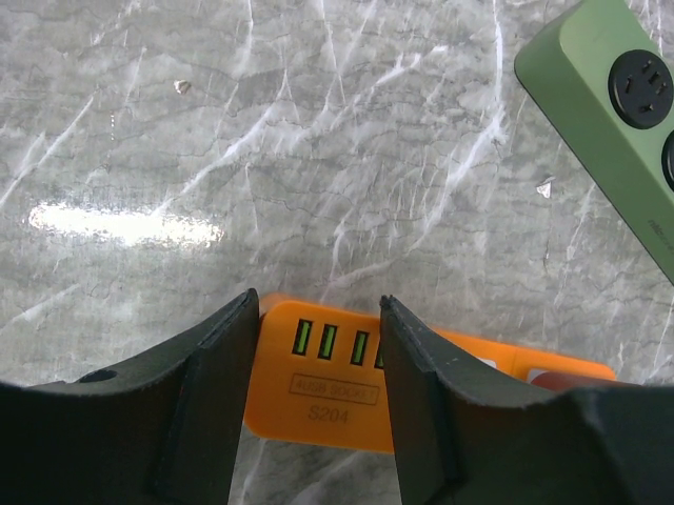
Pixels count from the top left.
<question>So how far away from us is the spot at pixel 425,255 in this picture? (Unit: centimeters)</question>
<answer>19.1</answer>
<question>Calculate the distance from the spot at pixel 546,83 to the spot at pixel 44,248. (Unit: centimeters)</question>
<answer>23.0</answer>
<question>How much farther than the spot at pixel 175,485 is the spot at pixel 44,248 from the camera? (Unit: centimeters)</question>
<answer>7.7</answer>
